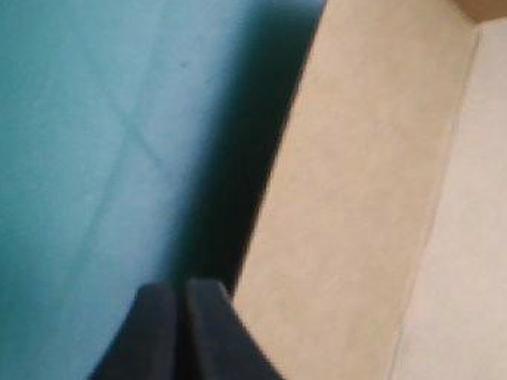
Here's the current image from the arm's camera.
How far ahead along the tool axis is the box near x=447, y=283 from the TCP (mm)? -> Something like 163 millimeters.
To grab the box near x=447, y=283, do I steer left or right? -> The box near x=447, y=283? right.
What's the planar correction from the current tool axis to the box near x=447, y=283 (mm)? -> The gripper should go 114 millimeters to the right and 90 millimeters down.
